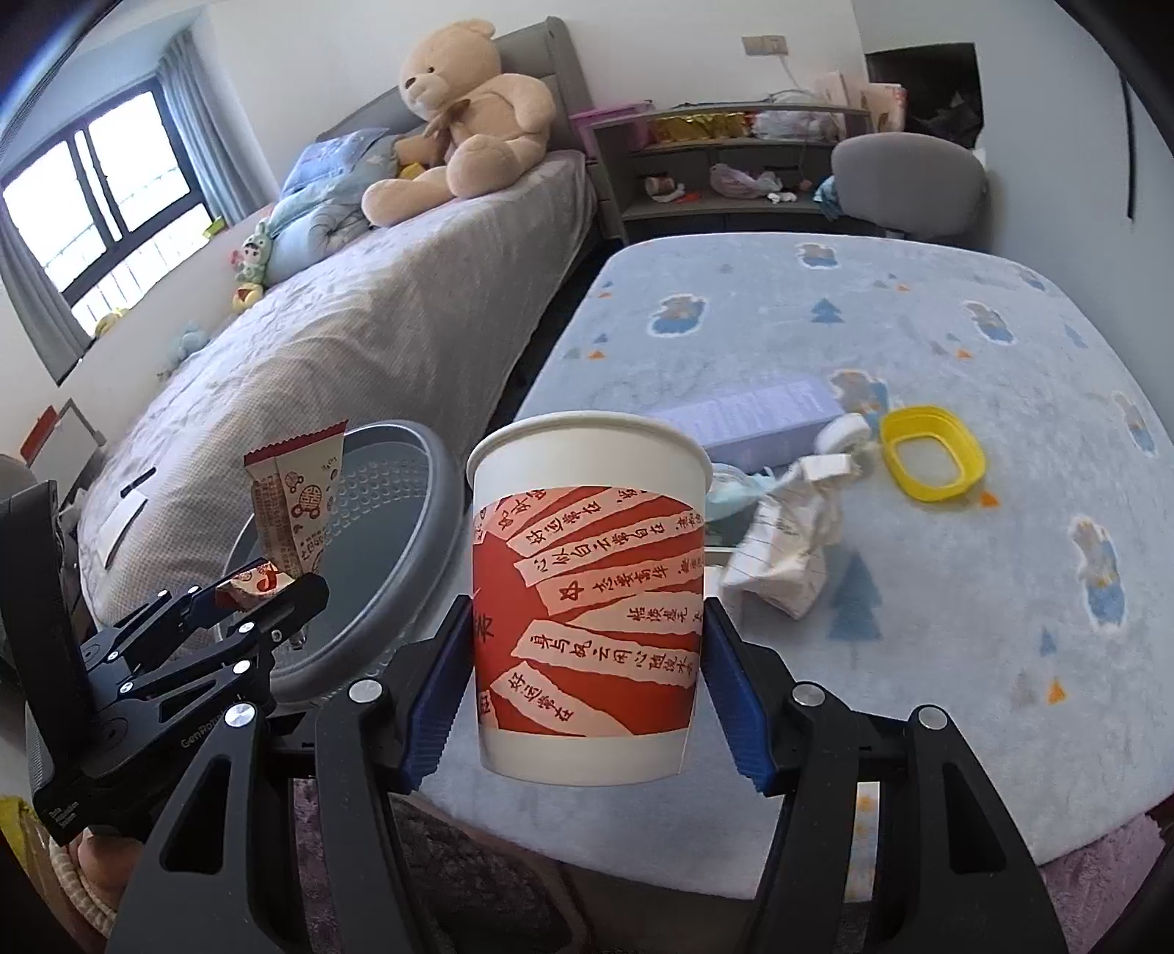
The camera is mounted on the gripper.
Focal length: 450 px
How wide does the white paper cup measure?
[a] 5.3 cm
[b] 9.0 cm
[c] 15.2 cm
a
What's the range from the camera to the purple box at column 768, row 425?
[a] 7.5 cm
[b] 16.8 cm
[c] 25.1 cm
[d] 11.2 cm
c
